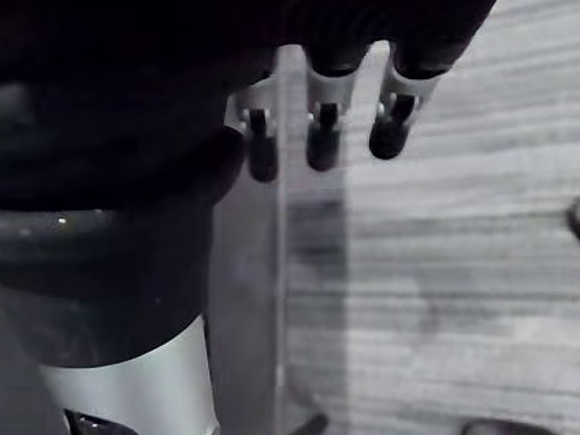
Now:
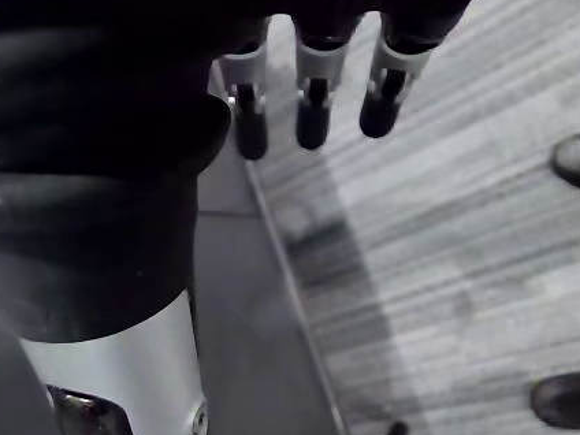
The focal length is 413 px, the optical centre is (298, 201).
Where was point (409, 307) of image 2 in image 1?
[376, 305]
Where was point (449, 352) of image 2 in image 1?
[398, 362]
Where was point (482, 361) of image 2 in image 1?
[427, 382]
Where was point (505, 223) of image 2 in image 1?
[501, 256]
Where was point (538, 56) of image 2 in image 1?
out of view
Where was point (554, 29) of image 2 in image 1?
out of view
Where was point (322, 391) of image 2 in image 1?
[274, 351]
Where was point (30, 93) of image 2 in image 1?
on the gripper
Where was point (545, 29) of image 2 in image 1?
out of view
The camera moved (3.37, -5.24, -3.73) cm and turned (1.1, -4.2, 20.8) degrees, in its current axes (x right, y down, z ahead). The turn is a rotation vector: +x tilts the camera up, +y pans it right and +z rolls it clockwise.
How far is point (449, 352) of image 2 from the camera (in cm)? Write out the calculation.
Same point in image 1: (398, 362)
Lens distortion: small
Without the rotation = (398, 362) rotated by (-1.1, 4.2, -20.8) degrees = (485, 322)
Parallax in x = 485 - 449 = 36 px
Pixels from centre = 485 - 298 = 187 px
Depth = (focal length × move right - pixels from centre × move ahead) / parallax = (413 × 3.37 - 187 × (-3.73)) / 36 = (1391.81 - (-697.51)) / 36 = 2089.32 / 36 = 58.0 cm
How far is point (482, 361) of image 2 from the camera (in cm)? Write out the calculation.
Same point in image 1: (427, 382)
Lens distortion: small
Without the rotation = (427, 382) rotated by (-1.1, 4.2, -20.8) degrees = (522, 332)
Parallax in x = 522 - 482 = 40 px
Pixels from centre = 522 - 298 = 224 px
Depth = (focal length × move right - pixels from centre × move ahead) / parallax = (413 × 3.37 - 224 × (-3.73)) / 40 = (1391.81 - (-835.52)) / 40 = 2227.33 / 40 = 55.7 cm
